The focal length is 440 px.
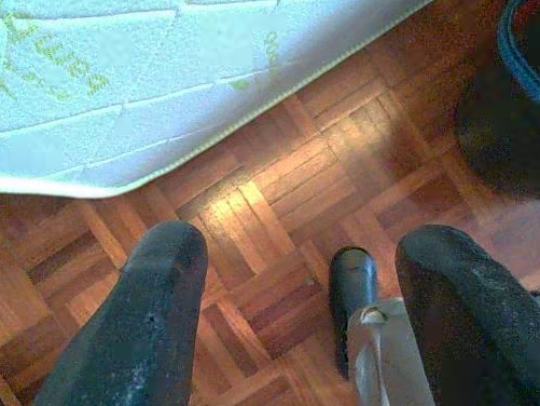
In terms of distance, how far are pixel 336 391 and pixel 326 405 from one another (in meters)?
0.03

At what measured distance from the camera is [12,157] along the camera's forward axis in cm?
29.4

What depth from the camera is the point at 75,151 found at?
35.0 cm

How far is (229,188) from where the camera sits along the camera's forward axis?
649 mm

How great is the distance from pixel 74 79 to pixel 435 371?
0.824 ft

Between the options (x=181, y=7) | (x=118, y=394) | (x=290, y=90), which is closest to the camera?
(x=118, y=394)

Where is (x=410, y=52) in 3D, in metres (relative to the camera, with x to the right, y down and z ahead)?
(0.206, -0.222, 0.650)

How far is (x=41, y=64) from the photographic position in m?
0.23

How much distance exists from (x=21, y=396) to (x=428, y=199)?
0.69m

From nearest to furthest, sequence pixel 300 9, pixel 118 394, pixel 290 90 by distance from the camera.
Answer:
pixel 118 394 → pixel 300 9 → pixel 290 90

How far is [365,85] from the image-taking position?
0.65 metres

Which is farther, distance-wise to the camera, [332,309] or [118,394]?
[332,309]

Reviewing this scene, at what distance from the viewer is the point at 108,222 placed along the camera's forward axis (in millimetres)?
639

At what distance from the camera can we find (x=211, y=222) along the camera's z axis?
65.1cm

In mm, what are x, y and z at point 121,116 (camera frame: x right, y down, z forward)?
(-116, -67, 342)

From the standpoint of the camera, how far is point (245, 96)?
525 millimetres

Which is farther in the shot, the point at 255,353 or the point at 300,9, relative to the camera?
the point at 255,353

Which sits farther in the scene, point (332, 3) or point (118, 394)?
point (332, 3)

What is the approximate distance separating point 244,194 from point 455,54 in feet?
1.23

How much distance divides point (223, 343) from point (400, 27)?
53.6 centimetres

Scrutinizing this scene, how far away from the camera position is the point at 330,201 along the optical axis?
2.120 ft

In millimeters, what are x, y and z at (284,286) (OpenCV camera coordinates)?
(20, 125, 644)

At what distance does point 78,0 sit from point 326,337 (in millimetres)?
550
